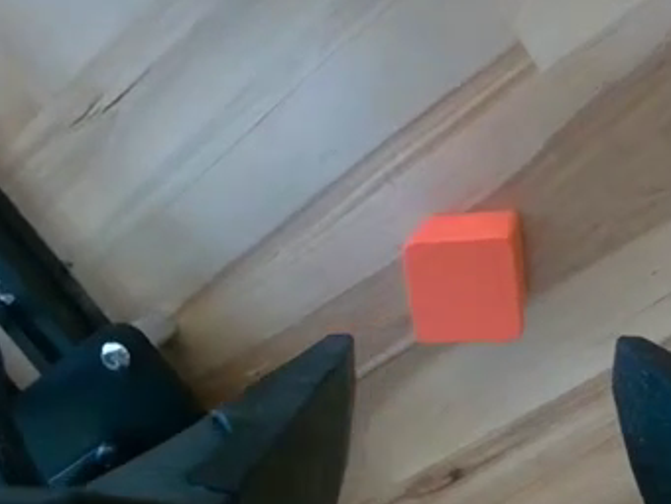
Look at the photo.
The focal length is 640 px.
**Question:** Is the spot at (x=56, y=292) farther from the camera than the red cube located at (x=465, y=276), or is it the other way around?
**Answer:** spot at (x=56, y=292)

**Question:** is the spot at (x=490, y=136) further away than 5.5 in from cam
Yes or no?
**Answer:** yes

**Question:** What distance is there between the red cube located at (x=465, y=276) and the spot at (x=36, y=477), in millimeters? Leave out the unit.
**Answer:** 128

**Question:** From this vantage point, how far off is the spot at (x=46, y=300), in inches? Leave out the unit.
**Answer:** 9.2

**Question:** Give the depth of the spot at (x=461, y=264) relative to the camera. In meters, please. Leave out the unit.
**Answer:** 0.168

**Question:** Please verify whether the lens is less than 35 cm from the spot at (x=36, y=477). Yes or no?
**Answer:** yes

